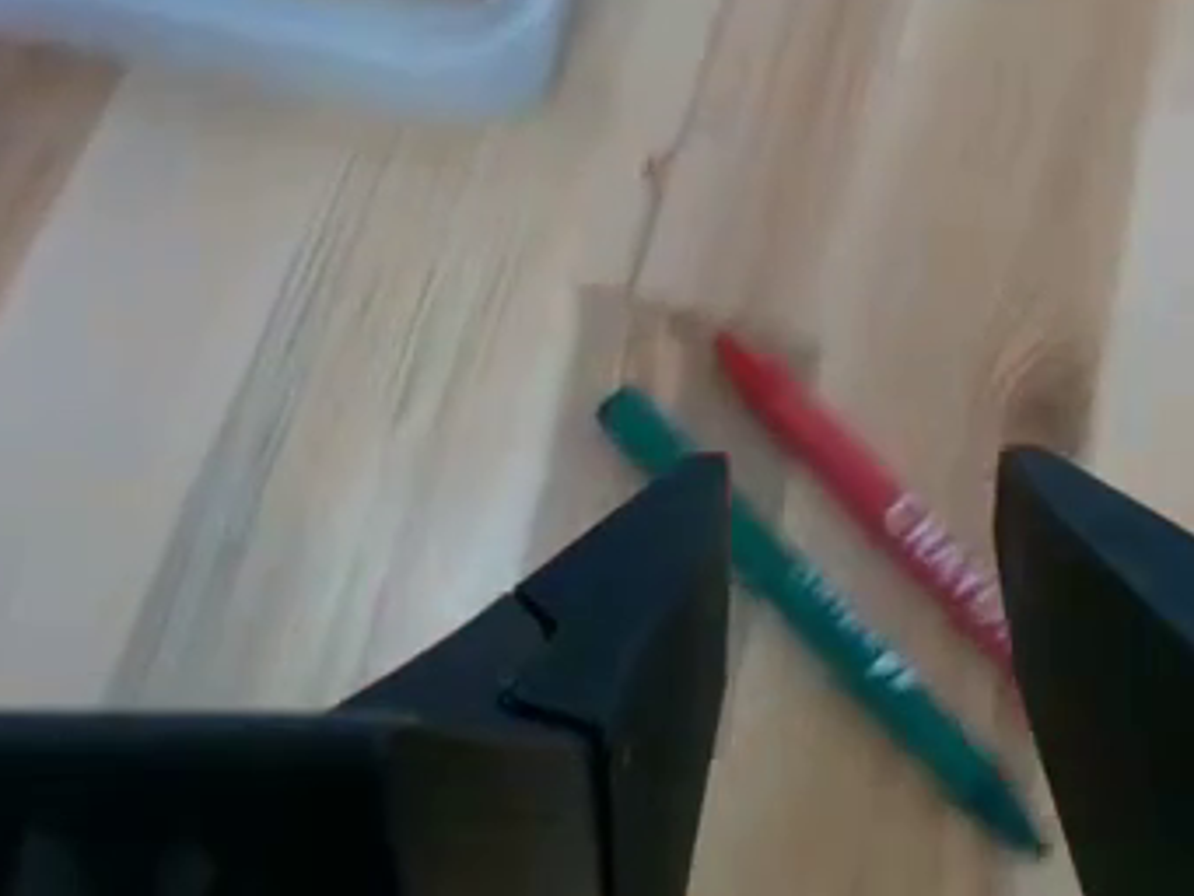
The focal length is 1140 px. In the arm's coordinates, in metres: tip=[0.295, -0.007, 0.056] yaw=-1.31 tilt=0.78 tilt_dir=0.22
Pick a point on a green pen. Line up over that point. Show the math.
Green pen: pixel (814, 614)
Where the gripper would land: (821, 618)
Gap right in the picture: about -0.001 m
Gap up in the picture: about 0.000 m
Picture right, in the arm's axes = (cos(yaw), sin(yaw)) = (cos(-1.31), sin(-1.31)) = (0.258, -0.966)
Picture up, in the arm's axes = (-sin(yaw), cos(yaw)) = (0.966, 0.258)
Move = gap right * picture right + gap up * picture up = -0.001 * (0.258, -0.966) + 0.000 * (0.966, 0.258) = (0.000, 0.001) m
New position = tip + move = (0.295, -0.007) + (0.000, 0.001) = (0.295, -0.006) m
Length of the move = sqrt(0.000^2 + 0.001^2) = 0.001 m
Lined up before the move (within 0.02 m)? 0.001 < 0.02, so yes
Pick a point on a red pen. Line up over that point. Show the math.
Red pen: pixel (859, 509)
Where the gripper would land: (821, 618)
Gap right in the picture: about 0.006 m
Gap up in the picture: about 0.016 m
Picture right, in the arm's axes = (cos(yaw), sin(yaw)) = (cos(-1.31), sin(-1.31)) = (0.258, -0.966)
Picture up, in the arm's axes = (-sin(yaw), cos(yaw)) = (0.966, 0.258)
Move = gap right * picture right + gap up * picture up = 0.006 * (0.258, -0.966) + 0.016 * (0.966, 0.258) = (0.017, -0.002) m
New position = tip + move = (0.295, -0.007) + (0.017, -0.002) = (0.312, -0.009) m
Length of the move = sqrt(0.017^2 + (-0.002)^2) = 0.017 m
Lined up before the move (within 0.02 m)? 0.017 < 0.02, so yes
